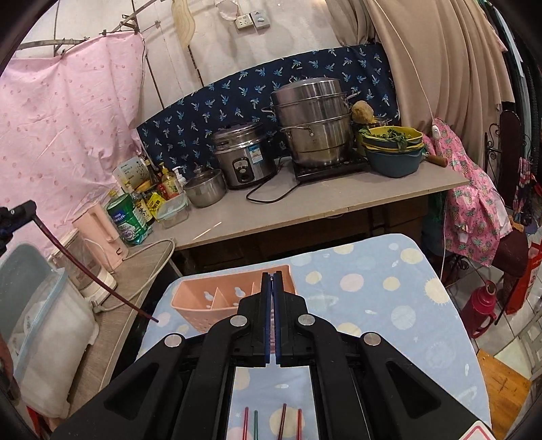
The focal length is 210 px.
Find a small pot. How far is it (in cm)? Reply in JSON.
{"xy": [205, 188], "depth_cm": 82.6}
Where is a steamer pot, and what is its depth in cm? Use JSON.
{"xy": [312, 125], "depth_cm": 63.3}
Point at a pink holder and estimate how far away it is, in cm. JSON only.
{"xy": [220, 298], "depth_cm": 32.0}
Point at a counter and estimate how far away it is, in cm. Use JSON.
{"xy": [305, 202], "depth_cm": 65.1}
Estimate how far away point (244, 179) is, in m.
0.853
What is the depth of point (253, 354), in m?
0.064
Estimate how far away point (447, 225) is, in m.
0.653
